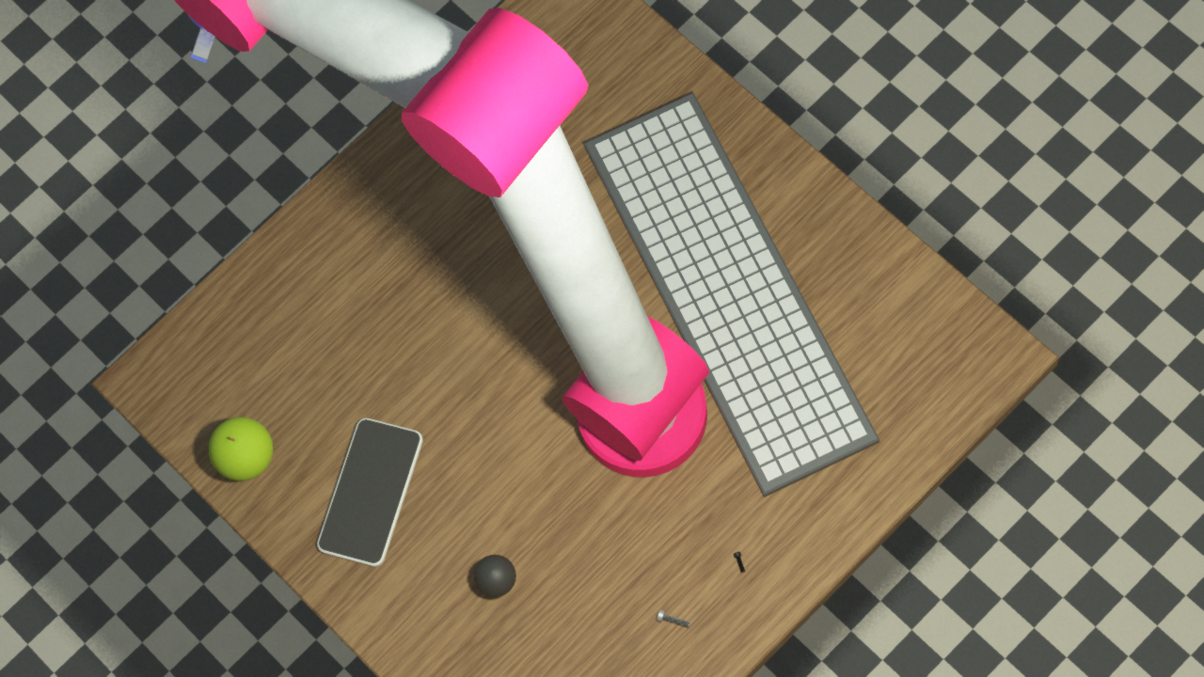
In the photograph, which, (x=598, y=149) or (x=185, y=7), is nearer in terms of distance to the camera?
(x=185, y=7)

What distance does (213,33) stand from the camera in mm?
2060

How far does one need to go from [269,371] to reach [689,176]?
0.487 metres

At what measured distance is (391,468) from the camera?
2.476m

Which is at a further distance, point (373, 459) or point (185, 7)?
point (373, 459)

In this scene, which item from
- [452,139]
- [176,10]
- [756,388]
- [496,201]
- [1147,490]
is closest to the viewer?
[452,139]

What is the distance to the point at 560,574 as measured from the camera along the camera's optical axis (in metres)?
2.432

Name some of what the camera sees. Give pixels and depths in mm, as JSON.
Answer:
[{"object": "bolt", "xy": [672, 619], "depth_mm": 2398}, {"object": "keyboard", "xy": [731, 294], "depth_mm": 2500}]

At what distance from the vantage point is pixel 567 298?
2.121m

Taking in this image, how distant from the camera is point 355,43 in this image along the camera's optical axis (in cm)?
191.7

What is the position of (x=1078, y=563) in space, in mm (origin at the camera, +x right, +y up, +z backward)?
(621, -294, -3151)

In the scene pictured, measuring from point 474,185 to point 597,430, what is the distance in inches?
21.17

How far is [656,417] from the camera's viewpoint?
92.37 inches

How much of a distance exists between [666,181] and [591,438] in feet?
0.976

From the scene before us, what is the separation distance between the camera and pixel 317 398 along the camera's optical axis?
251.8cm

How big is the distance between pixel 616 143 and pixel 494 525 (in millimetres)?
431

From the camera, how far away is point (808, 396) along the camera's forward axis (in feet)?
8.047

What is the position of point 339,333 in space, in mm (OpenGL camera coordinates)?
(-276, 5, -2540)
